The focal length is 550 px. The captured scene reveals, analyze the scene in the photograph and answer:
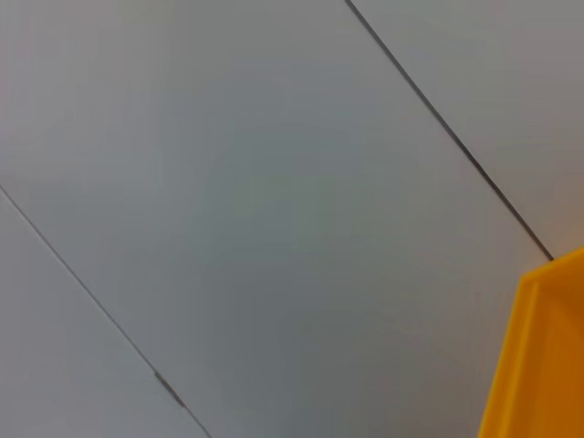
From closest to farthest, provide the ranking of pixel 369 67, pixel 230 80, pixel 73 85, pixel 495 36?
pixel 495 36 → pixel 369 67 → pixel 230 80 → pixel 73 85

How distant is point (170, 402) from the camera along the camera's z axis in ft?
1.964

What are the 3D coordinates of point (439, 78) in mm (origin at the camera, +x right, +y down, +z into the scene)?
(90, -90, 354)

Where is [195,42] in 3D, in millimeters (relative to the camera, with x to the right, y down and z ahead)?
(-77, -133, 416)

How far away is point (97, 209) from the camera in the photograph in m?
0.528

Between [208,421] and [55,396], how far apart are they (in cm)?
23.4

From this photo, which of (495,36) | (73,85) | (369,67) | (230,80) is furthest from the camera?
(73,85)

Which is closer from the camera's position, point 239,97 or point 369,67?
point 369,67

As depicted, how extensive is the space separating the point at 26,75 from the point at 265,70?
0.242 metres

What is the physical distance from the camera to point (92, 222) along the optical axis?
0.537 metres

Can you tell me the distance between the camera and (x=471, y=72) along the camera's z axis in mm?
345

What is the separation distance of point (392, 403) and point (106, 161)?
0.328 meters

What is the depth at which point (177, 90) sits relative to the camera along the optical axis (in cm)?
43.9

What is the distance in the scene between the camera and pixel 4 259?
0.622 meters

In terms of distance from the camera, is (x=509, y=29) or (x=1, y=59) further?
(x=1, y=59)

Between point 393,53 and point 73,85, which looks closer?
point 393,53

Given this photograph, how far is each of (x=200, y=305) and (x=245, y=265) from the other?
0.075 m

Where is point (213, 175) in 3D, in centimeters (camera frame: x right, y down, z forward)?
(-7.0, -3.7, 45.6)

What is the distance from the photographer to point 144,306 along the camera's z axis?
1.819 feet

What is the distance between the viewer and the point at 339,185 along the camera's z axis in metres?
0.411

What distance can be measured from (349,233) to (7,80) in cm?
34.7

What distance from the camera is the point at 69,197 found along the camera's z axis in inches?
21.16

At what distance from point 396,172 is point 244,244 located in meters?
0.152
